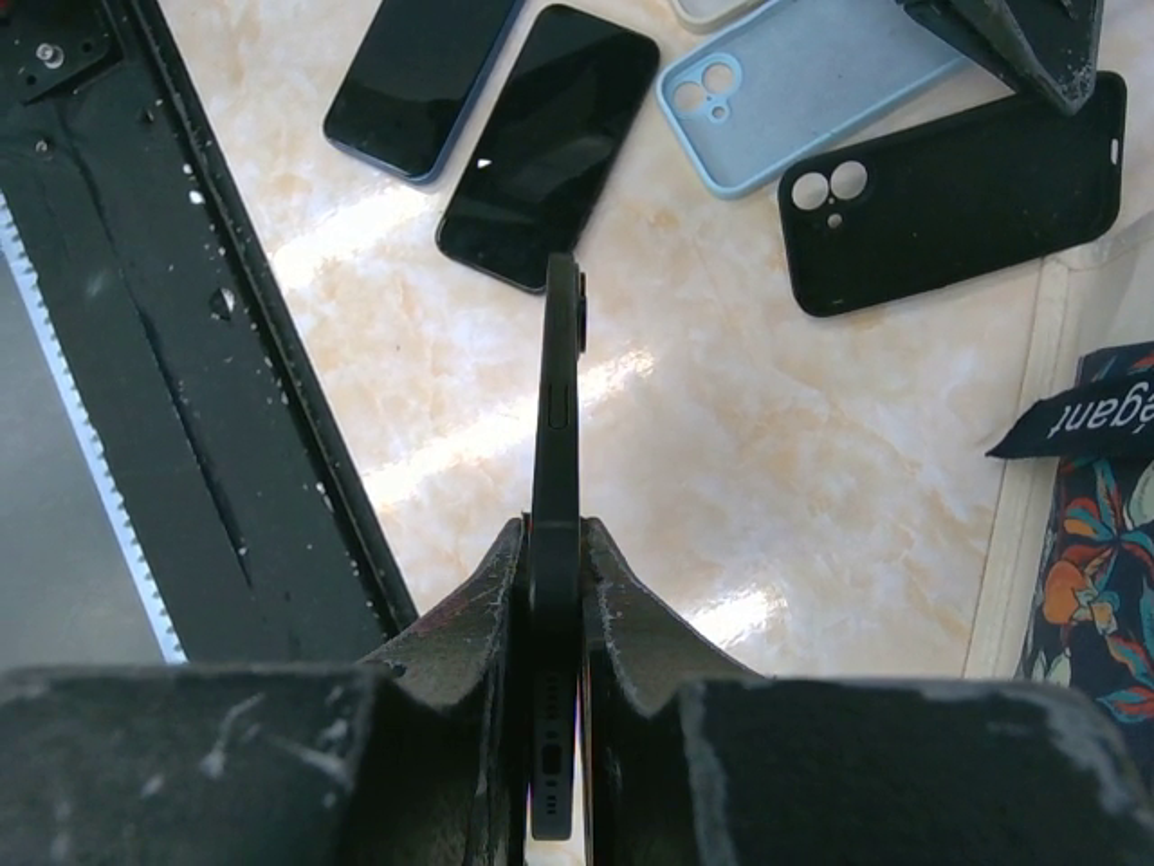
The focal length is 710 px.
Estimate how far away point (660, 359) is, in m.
0.367
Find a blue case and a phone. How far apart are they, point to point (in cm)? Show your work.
Blue case: at (803, 71), depth ≈ 35.5 cm
Phone: at (570, 100), depth ≈ 36.8 cm
Offset in the image plane ≈ 11.8 cm
Depth offset = 36.8 - 35.5 = 1.3 cm
Straight-line distance = sqrt(offset in the image plane^2 + depth offset^2) = sqrt(11.8^2 + 1.3^2) = 11.9 cm
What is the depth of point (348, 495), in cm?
39.2
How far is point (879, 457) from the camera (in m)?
0.350
